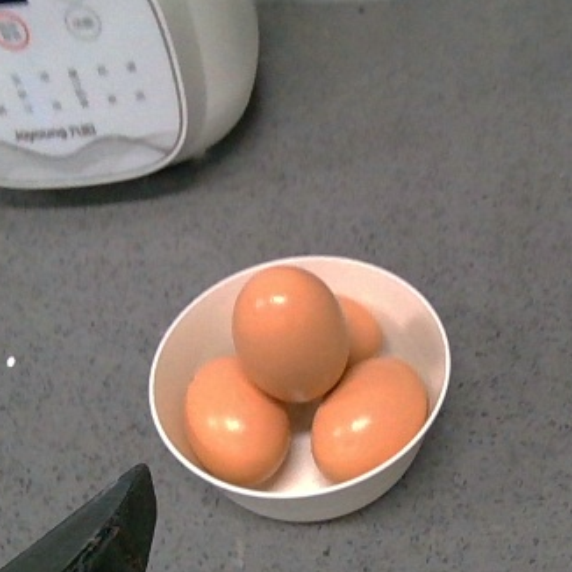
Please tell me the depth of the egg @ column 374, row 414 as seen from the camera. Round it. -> 26 cm
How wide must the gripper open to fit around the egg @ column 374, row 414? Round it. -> 3 cm
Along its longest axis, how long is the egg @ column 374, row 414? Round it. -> 5 cm
